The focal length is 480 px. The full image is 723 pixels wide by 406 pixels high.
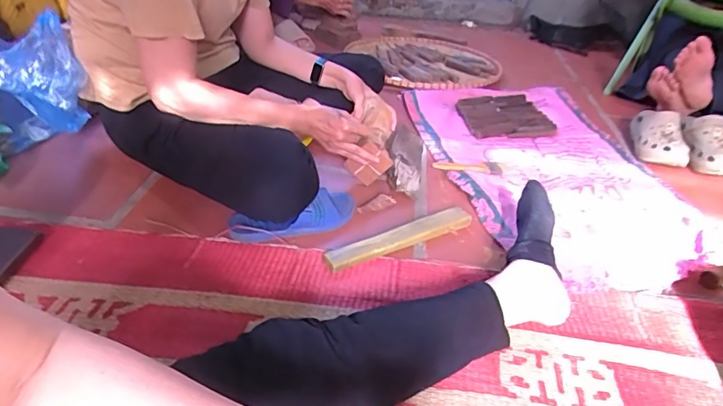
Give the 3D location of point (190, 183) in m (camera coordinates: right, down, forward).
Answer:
(-0.303, -0.035, 0.858)

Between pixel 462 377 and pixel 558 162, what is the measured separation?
0.621 m

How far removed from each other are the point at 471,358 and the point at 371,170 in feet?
1.403

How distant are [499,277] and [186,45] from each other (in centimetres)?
58.2

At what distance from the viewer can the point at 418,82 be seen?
1.332 m

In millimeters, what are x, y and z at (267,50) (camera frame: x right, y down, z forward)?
(-205, -335, 1062)

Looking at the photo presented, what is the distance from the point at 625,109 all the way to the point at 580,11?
0.828 meters

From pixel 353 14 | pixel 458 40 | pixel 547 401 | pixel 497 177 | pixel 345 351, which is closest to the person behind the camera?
pixel 345 351

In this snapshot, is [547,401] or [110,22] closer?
[547,401]

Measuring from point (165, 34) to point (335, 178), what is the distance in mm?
428

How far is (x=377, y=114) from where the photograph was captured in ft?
3.328

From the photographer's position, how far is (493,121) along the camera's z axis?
3.920ft

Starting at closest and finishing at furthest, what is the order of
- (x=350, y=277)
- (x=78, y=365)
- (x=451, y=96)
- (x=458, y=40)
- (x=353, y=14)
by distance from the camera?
(x=78, y=365) < (x=350, y=277) < (x=451, y=96) < (x=353, y=14) < (x=458, y=40)

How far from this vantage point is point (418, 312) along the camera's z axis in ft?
1.914

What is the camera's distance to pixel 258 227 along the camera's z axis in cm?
77.7

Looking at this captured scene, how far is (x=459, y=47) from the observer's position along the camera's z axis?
1.671 metres

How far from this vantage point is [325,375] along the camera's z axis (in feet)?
1.558

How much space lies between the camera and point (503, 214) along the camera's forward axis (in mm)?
885

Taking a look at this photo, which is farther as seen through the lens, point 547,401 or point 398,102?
point 398,102

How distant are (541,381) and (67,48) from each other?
89.4 cm

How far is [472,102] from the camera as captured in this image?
4.100 feet

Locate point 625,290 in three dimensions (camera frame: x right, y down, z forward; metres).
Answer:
(0.405, 0.134, 0.745)

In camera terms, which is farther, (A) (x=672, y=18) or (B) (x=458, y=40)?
(B) (x=458, y=40)
